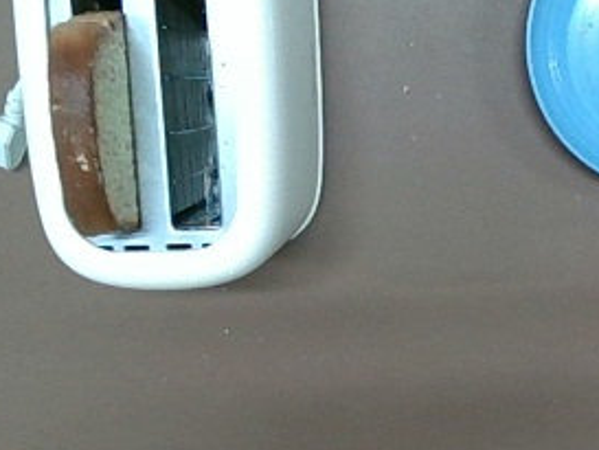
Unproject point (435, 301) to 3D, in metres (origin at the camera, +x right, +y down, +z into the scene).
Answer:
(0.098, 0.055, 0.601)

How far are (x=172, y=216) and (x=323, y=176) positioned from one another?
0.169 metres

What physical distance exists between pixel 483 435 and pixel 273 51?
33.4 cm

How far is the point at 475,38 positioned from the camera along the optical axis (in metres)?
0.567

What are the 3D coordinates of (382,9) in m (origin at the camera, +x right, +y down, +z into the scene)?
(0.057, -0.144, 0.574)

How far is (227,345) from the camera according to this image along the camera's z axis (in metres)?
0.630

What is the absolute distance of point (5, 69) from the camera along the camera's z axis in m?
0.619

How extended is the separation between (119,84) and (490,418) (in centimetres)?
35.8

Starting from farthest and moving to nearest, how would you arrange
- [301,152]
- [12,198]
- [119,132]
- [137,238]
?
[12,198]
[301,152]
[137,238]
[119,132]

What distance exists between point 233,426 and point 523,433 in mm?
214

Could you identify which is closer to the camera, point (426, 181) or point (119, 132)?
point (119, 132)

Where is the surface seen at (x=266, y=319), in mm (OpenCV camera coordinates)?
(-22, 68, 622)

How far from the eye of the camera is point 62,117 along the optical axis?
0.392 m

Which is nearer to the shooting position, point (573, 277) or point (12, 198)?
point (573, 277)

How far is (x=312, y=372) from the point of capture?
624 mm

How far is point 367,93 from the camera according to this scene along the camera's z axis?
58.5cm

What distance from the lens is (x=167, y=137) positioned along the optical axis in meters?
0.457

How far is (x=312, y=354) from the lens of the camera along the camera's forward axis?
2.039ft

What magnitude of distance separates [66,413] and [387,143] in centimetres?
31.0

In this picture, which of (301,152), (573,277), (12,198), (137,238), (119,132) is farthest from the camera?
(12,198)

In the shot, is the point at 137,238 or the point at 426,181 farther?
the point at 426,181

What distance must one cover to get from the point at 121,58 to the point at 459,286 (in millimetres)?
287

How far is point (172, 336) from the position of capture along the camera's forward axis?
635mm
